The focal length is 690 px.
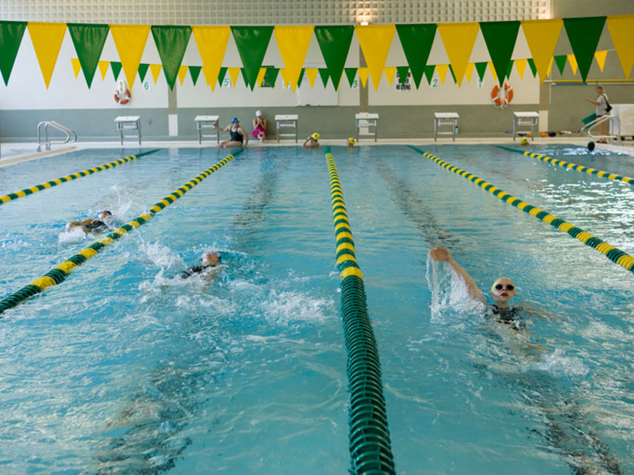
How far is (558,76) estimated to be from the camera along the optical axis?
18.2 m

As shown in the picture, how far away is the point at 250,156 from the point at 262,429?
38.3 ft

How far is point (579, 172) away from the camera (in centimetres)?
1044

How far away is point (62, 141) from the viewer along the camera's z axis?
18.1 meters

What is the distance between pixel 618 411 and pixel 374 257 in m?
2.68

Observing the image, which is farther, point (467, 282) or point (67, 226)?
point (67, 226)

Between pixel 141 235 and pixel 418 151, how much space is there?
942 cm

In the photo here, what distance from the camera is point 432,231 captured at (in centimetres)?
611

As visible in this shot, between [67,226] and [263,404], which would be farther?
[67,226]

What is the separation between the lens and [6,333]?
357 centimetres

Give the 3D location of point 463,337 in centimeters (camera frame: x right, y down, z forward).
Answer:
(73, 50, 346)

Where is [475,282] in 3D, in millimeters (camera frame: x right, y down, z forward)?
(1022, 291, 4498)

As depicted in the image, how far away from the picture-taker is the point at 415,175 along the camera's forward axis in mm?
10208

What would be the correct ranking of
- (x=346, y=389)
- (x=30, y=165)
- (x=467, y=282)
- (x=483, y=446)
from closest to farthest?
(x=483, y=446), (x=346, y=389), (x=467, y=282), (x=30, y=165)

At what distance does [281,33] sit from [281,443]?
26.5 feet

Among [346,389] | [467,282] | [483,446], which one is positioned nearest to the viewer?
[483,446]

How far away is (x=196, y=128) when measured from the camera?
61.1 feet

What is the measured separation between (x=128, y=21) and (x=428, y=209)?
13522 mm

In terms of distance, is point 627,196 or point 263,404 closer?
point 263,404

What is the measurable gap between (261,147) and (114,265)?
458 inches

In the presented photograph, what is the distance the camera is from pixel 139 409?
2.65 m

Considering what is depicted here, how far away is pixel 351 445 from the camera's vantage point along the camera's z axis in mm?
2257

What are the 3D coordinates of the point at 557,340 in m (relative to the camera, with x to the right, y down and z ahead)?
(1.19, 0.51, 3.47)
